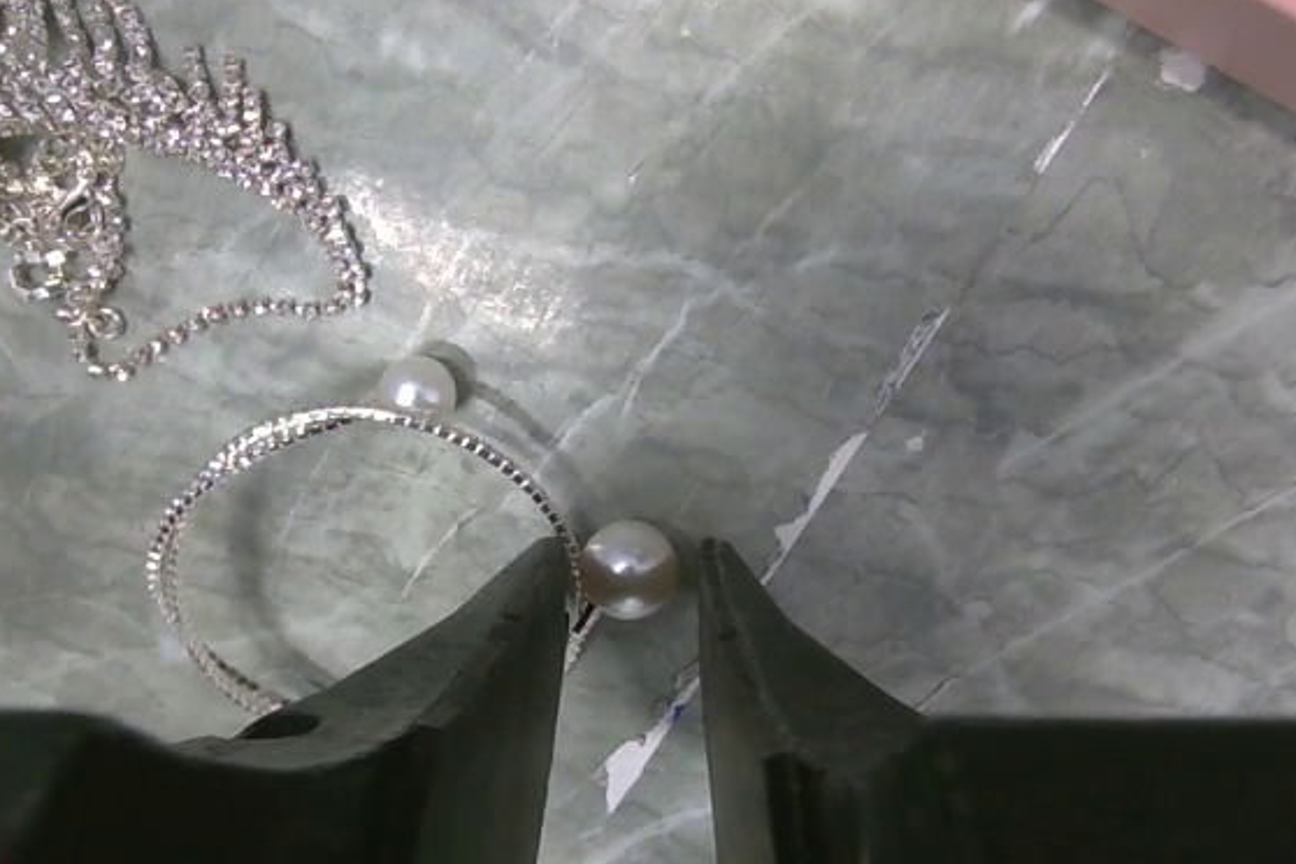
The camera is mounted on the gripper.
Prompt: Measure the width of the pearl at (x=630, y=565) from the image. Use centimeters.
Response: 1.6 cm

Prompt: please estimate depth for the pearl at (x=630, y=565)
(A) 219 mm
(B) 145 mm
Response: B

